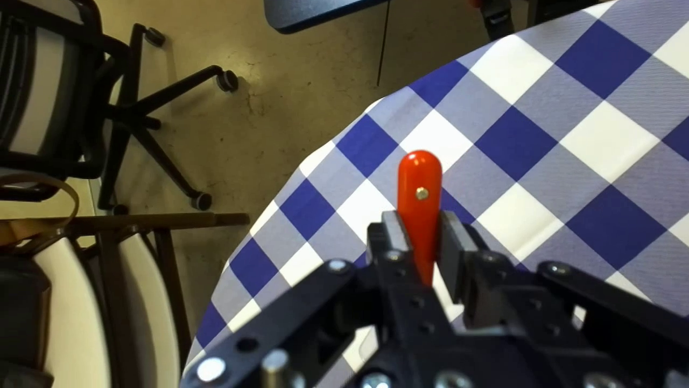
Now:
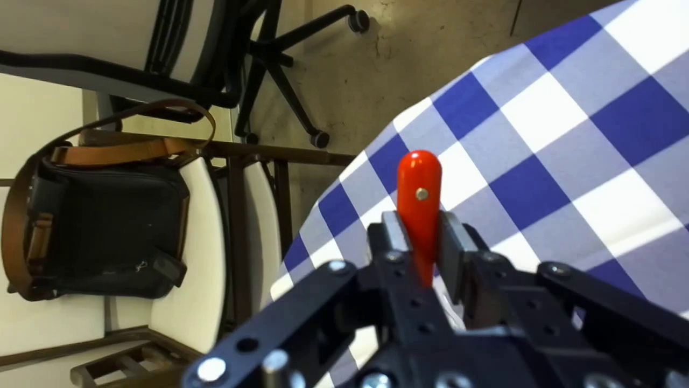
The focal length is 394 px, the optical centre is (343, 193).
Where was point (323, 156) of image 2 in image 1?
[209, 218]
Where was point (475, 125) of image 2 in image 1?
[379, 161]
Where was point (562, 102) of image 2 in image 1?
[450, 133]
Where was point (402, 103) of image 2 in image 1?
[283, 155]
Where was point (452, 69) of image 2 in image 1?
[324, 121]
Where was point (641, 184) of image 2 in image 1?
[526, 194]
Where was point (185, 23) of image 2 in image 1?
[28, 89]
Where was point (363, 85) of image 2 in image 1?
[240, 142]
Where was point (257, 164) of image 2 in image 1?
[136, 235]
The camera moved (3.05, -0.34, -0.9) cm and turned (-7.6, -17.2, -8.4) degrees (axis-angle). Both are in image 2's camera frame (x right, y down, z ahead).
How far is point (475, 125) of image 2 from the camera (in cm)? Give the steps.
Same point in image 1: (379, 161)
Lens distortion: small
Without the rotation = (379, 161) rotated by (7.6, 17.2, 8.4) degrees = (516, 118)
Parallax in x = 516 - 475 = 41 px
Pixels from centre = 516 - 343 = 173 px
Depth = (focal length * move right - pixels from centre * move ahead) / parallax = (394 * 3.05 - 173 * (-0.9)) / 41 = (1201.7 - (-155.7)) / 41 = 1357.4 / 41 = 33.1 cm
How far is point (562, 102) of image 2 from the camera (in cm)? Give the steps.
Same point in image 1: (450, 133)
Lens distortion: small
Without the rotation = (450, 133) rotated by (7.6, 17.2, 8.4) degrees = (612, 94)
Parallax in x = 612 - 562 = 50 px
Pixels from centre = 612 - 343 = 269 px
Depth = (focal length * move right - pixels from centre * move ahead) / parallax = (394 * 3.05 - 269 * (-0.9)) / 50 = (1201.7 - (-242.1)) / 50 = 1443.8 / 50 = 28.9 cm
